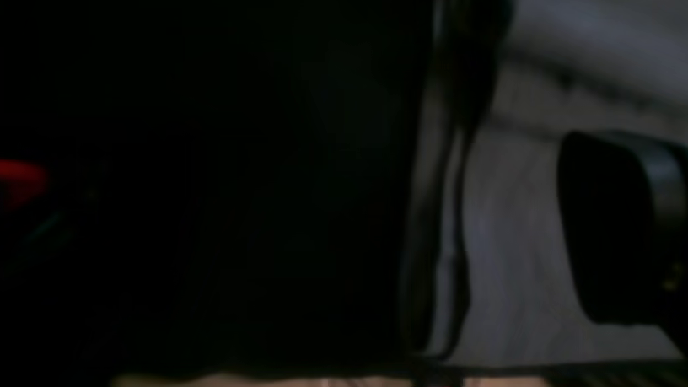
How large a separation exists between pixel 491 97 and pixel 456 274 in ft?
0.218

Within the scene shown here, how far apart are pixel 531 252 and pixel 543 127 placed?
48 mm

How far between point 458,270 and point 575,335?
59 mm

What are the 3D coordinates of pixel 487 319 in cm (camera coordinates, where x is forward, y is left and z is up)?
(16.9, -5.4, -4.7)

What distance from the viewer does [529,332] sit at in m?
0.172

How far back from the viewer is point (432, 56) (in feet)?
0.523

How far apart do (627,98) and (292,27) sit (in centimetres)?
13.5

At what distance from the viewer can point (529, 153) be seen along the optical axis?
0.169 meters

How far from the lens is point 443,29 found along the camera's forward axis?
15.9 centimetres

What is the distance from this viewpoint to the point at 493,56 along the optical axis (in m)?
0.163

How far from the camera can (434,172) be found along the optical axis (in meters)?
0.162

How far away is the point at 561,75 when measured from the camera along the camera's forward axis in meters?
0.169

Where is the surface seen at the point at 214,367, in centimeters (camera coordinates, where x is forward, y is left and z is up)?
(15.7, 4.2, -5.7)

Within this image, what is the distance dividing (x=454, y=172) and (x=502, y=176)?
2.1 cm

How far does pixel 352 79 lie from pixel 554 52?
0.080 metres

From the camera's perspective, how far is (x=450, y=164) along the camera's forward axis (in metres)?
0.162

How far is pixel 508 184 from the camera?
168mm

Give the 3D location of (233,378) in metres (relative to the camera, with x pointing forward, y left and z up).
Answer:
(0.159, 0.036, -0.061)
